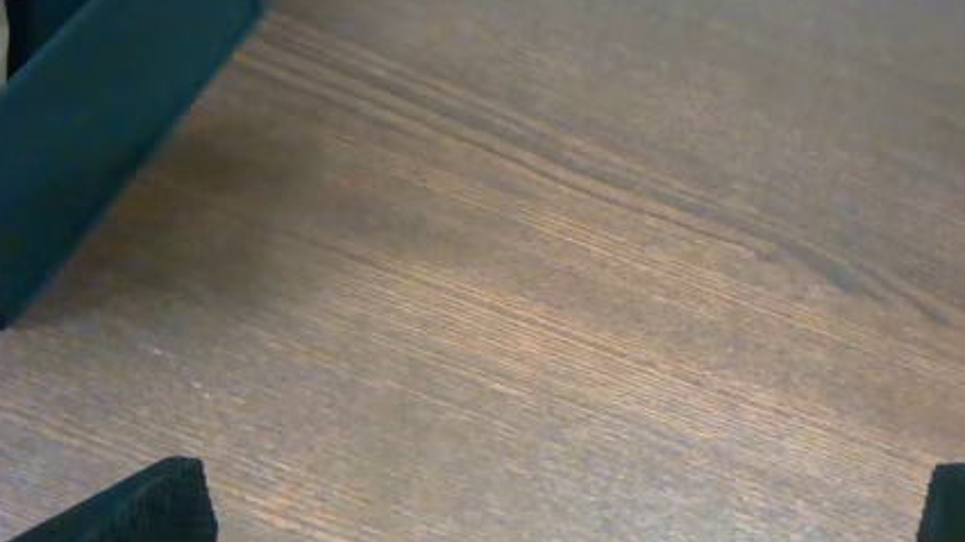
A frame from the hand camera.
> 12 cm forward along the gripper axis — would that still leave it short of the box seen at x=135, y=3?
Yes
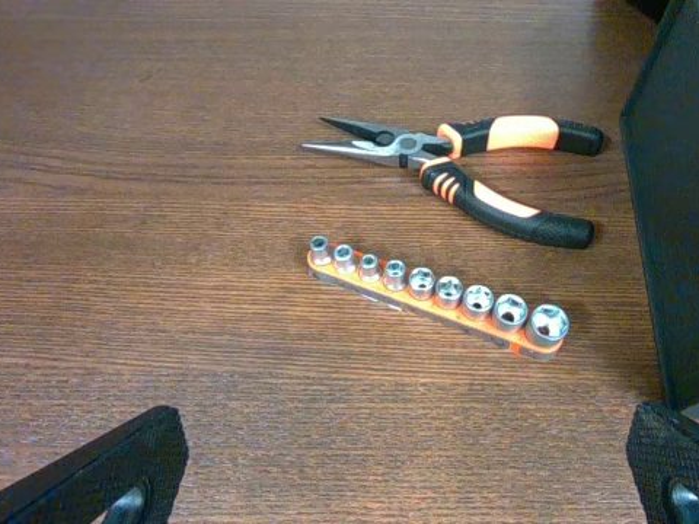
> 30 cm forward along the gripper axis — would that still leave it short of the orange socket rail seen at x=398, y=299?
No
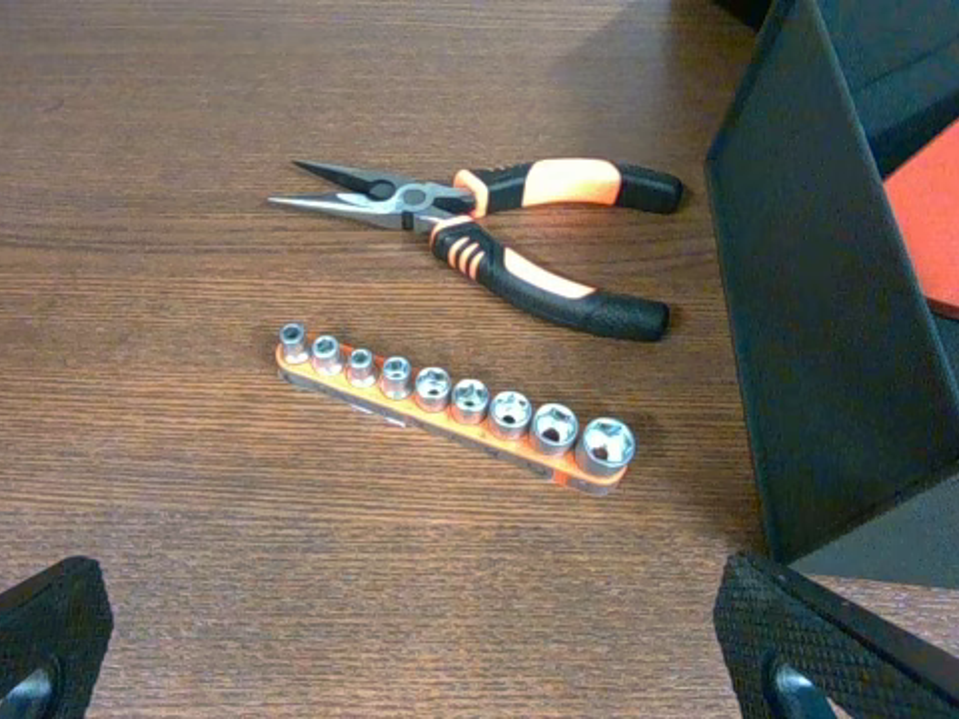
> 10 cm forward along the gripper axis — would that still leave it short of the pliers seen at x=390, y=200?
Yes
